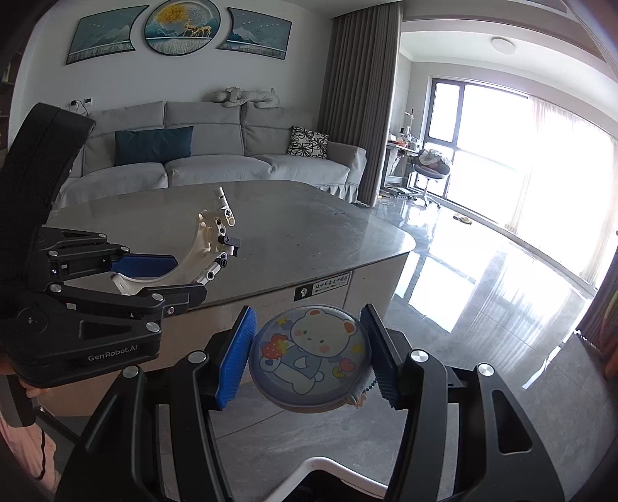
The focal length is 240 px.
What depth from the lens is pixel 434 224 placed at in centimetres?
218.0

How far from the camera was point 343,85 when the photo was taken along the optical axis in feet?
6.58

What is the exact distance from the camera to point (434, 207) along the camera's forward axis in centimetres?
287.9

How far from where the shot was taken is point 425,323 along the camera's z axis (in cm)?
87.7

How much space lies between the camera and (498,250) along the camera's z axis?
1.88 m

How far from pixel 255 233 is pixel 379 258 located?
25.0 cm

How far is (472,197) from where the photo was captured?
2832mm

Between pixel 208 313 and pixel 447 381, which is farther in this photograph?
pixel 208 313

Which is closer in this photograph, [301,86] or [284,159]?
[284,159]

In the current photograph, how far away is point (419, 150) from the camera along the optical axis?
112.84 inches

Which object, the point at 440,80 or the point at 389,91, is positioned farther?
the point at 440,80

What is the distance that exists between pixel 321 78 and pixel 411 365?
2.93 meters

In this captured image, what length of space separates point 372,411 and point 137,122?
2158 mm

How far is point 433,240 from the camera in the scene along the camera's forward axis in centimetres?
176.4

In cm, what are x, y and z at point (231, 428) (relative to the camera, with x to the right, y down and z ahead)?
(-18.5, 41.4, 43.9)

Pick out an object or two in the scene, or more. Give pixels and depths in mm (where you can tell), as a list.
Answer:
- table (309, 231): 517 mm
- bear tin (309, 355): 93 mm
- sofa (216, 153)

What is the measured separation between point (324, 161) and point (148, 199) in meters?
1.48

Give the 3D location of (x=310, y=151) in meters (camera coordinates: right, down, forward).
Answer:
(0.016, -0.911, 1.950)
